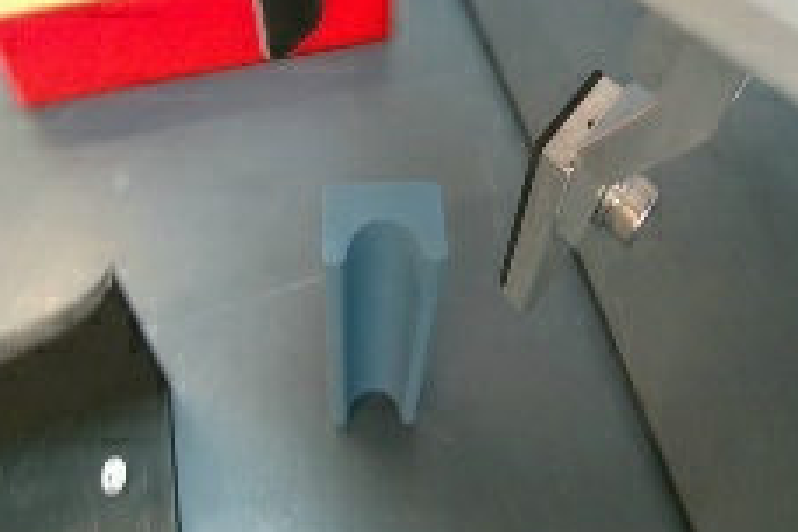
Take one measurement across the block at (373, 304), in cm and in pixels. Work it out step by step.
Real size ≈ 3.6 cm
Edge pixels: (327, 304), (435, 304)
Apparent size = 435 - 327 = 108 px
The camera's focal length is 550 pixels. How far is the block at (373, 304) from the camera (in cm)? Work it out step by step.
Distance = focal length * real size / apparent size = 550 * 3.6 / 108 = 18.3 cm
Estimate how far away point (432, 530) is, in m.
0.227
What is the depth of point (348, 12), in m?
0.338
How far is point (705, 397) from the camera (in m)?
0.227
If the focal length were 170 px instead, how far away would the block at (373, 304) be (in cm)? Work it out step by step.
Distance = focal length * real size / apparent size = 170 * 3.6 / 108 = 5.7 cm
